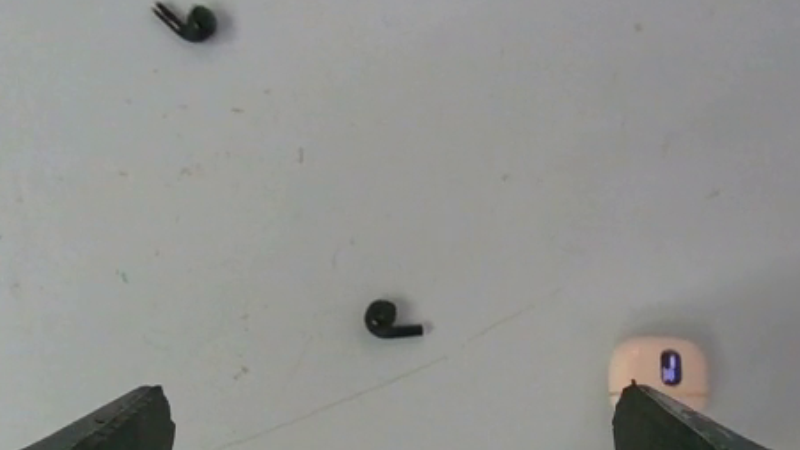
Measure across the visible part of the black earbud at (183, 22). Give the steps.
True size: about 2.7 cm
Edge pixels: (161, 20), (217, 25)
Size in pixels = sqrt((217 - 161)^2 + (25 - 20)^2) = 56 px
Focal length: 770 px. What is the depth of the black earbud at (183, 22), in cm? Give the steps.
Distance = focal length * true size / size in pixels = 770 * 2.7 / 56 = 37.1 cm
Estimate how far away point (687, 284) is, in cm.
42.3
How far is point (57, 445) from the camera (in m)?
0.111
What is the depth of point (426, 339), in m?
0.382
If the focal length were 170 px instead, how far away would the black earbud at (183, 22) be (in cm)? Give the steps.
Distance = focal length * true size / size in pixels = 170 * 2.7 / 56 = 8.2 cm
